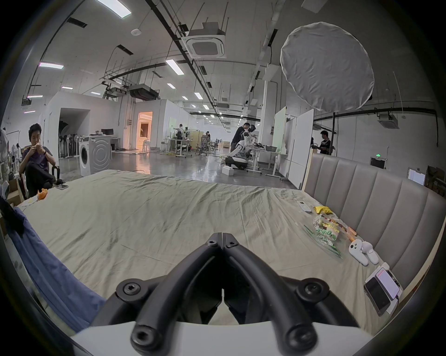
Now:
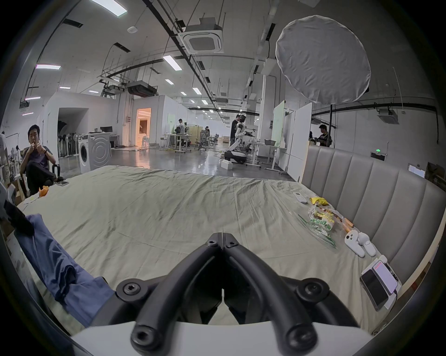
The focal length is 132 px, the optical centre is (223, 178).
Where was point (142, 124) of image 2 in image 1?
[143, 127]
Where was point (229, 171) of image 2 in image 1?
[230, 177]
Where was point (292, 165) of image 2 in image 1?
[293, 171]
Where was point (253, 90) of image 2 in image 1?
[254, 96]
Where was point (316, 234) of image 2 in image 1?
[322, 244]
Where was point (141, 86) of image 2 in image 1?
[143, 90]
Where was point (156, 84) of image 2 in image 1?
[158, 88]
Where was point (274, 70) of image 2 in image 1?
[276, 76]
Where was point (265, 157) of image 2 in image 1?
[266, 163]
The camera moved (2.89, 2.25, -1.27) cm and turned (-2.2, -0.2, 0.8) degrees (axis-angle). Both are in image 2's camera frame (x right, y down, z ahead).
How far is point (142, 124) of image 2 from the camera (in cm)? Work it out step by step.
Match in image 1: (143, 127)
Lens distortion: too large to triangulate
Depth ~ 633.8 cm
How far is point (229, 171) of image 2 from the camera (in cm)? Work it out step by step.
Match in image 1: (230, 177)
Lens distortion: small
With the camera's turn undone = (230, 177) rotated by (2.2, 0.2, -0.8) degrees = (230, 172)
Shift in x = 230 - 229 = 1 px, too small to triangulate
Depth ~ 317.9 cm
